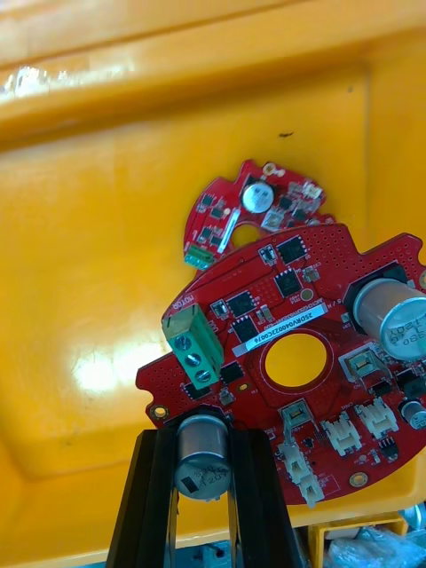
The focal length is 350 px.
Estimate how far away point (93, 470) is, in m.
0.302
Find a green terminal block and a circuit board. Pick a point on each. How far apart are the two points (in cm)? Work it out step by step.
Green terminal block: at (197, 257), depth ≈ 20.4 cm
Circuit board: at (270, 198), depth ≈ 18.5 cm
Gap across the image ≈ 4.9 cm
Depth gap = 20.4 − 18.5 = 1.9 cm
Straight-line distance = √(gap across the image² + depth gap²) = √(4.9² + 1.9²) = 5.3 cm
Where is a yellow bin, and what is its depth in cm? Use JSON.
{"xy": [106, 140], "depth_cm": 19.0}
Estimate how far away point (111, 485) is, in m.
0.288
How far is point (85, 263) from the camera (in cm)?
22.1
